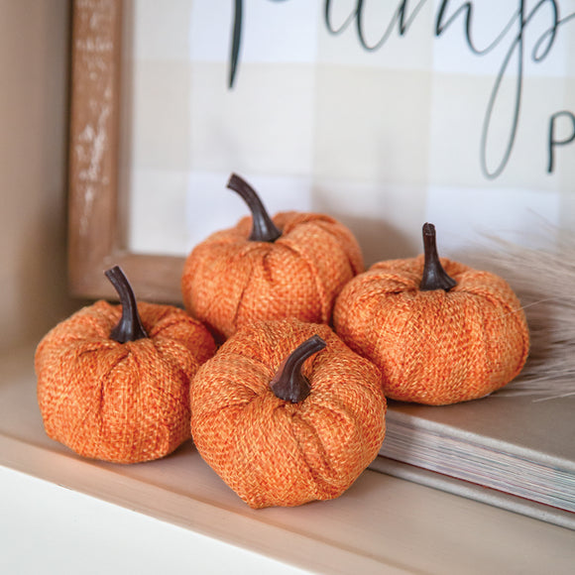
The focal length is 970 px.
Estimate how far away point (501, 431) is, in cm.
39.4
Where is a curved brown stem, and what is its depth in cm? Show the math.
Pixel: (128, 308)
Edge pixels: (117, 266), (132, 340)
Apparent span = √((132 - 117)² + (340 - 266)²) = 76 px
Actual span ≈ 3.2 cm
Distance = focal length · actual span / apparent span = 970 · 3.2 / 76 = 40.8 cm
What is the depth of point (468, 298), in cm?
40.6
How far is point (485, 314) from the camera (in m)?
0.403
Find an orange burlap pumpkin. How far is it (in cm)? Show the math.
Pixel: (433, 327)
Edge pixels: (338, 297), (526, 355)
Apparent span = √((526 - 338)² + (355 - 297)²) = 197 px
Actual span ≈ 8.2 cm
Distance = focal length · actual span / apparent span = 970 · 8.2 / 197 = 40.4 cm
